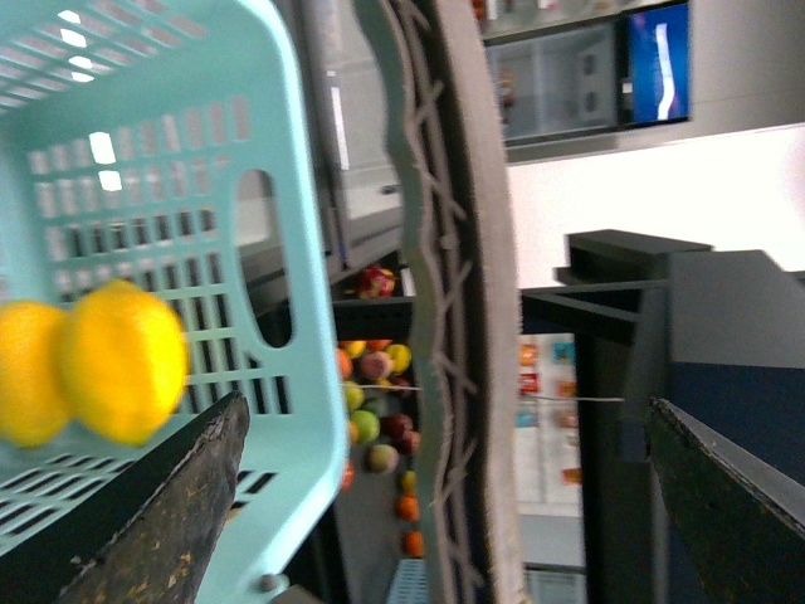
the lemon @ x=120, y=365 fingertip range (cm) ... 24.3
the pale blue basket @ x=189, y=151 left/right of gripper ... left
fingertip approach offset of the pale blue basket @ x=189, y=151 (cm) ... 24.3
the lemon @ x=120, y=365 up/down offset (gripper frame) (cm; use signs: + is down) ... 9.8
